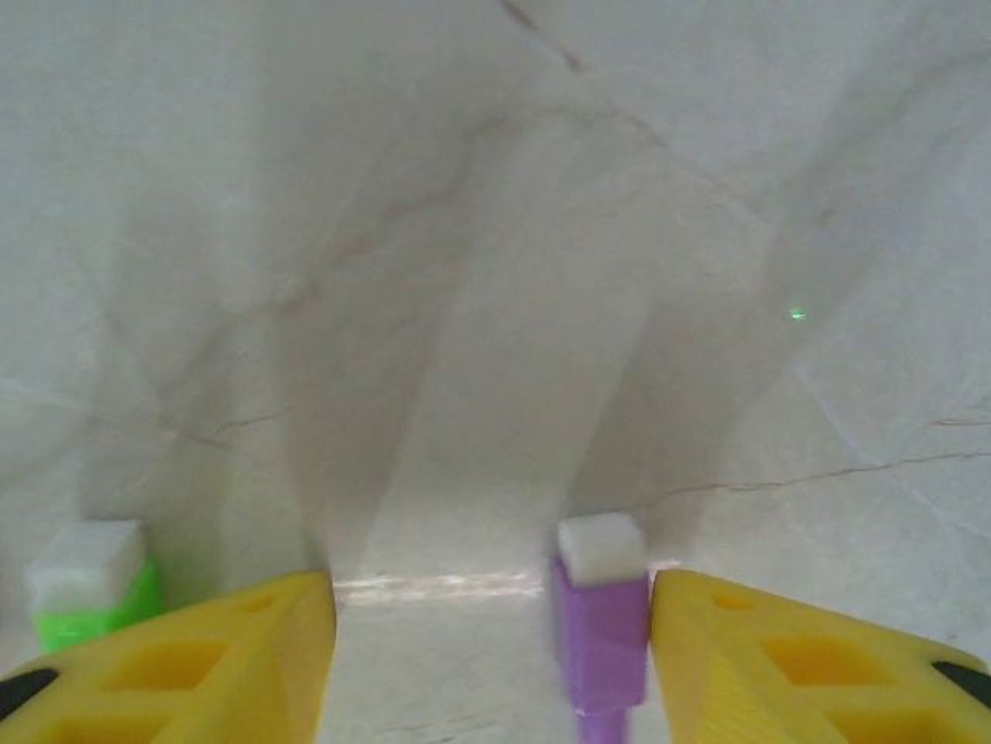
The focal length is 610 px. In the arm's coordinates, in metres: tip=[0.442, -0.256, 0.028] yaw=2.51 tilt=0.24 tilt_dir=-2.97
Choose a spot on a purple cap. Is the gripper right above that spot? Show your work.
Purple cap: pixel (600, 628)
Where the gripper would land: (486, 587)
Error right in the image ≈ 0.015 m
Error up in the image ≈ -0.002 m
Image right, in the arm's axes = (cos(yaw), sin(yaw)) = (cos(2.51), sin(2.51)) = (-0.807, 0.590)
Image up, in the arm's axes = (-sin(yaw), cos(yaw)) = (-0.590, -0.807)
Move = error right * image right + error up * image up = 0.015 * (-0.807, 0.590) + (-0.002) * (-0.590, -0.807) = (-0.011, 0.010) m
New position = tip + move = (0.442, -0.256) + (-0.011, 0.010) = (0.431, -0.246) m
Distance to move = sqrt((-0.011)^2 + 0.010^2) = 0.015 m
Lined up (within 0.02 m)? 0.015 < 0.02, so yes
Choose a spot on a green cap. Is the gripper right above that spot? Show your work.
Green cap: pixel (90, 597)
Where the gripper would land: (486, 587)
Error right in the image ≈ -0.053 m
Error up in the image ≈ 0.010 m
Image right, in the arm's axes = (cos(yaw), sin(yaw)) = (cos(2.51), sin(2.51)) = (-0.807, 0.590)
Image up, in the arm's axes = (-sin(yaw), cos(yaw)) = (-0.590, -0.807)
Move = error right * image right + error up * image up = -0.053 * (-0.807, 0.590) + 0.010 * (-0.590, -0.807) = (0.037, -0.039) m
New position = tip + move = (0.442, -0.256) + (0.037, -0.039) = (0.479, -0.295) m
Distance to move = sqrt(0.037^2 + (-0.039)^2) = 0.054 m
Lined up (within 0.02 m)? 0.054 >= 0.02, so no
